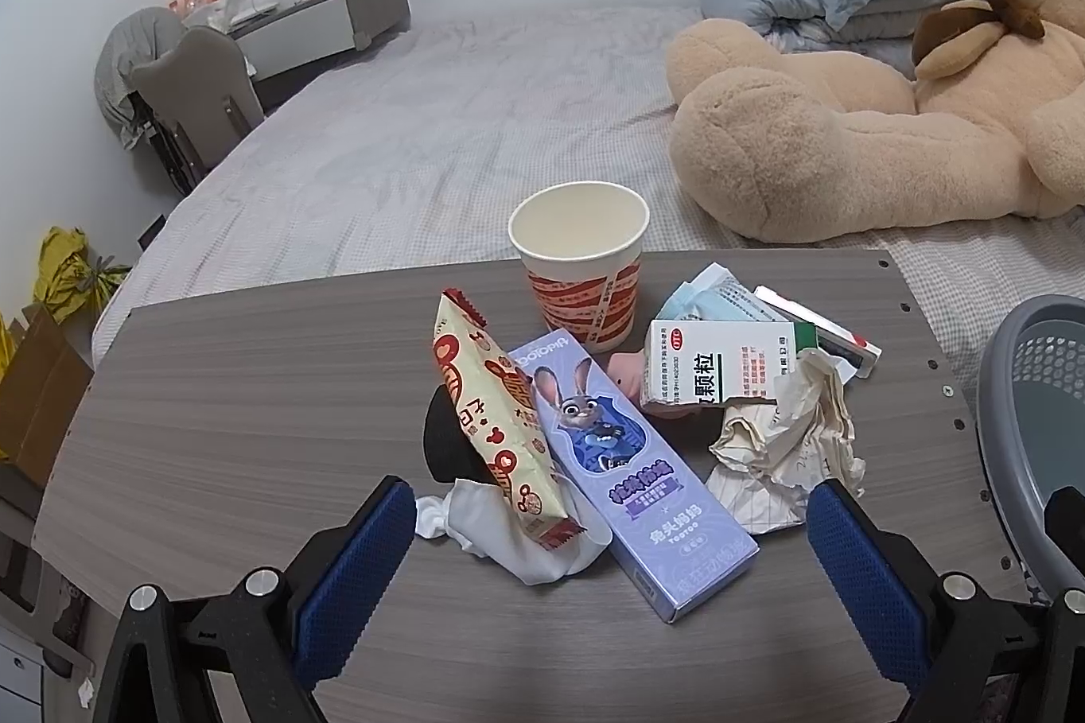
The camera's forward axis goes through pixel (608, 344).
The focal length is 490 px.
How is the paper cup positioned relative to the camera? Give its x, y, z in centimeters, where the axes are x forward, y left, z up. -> (27.0, 2.2, 6.3)
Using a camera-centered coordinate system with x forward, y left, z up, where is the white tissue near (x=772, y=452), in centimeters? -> (18.7, -6.5, -4.4)
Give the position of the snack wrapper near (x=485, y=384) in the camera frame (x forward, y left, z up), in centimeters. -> (19.1, 5.1, -1.6)
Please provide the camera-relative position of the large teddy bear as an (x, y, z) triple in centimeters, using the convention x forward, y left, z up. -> (47.9, -56.9, 34.1)
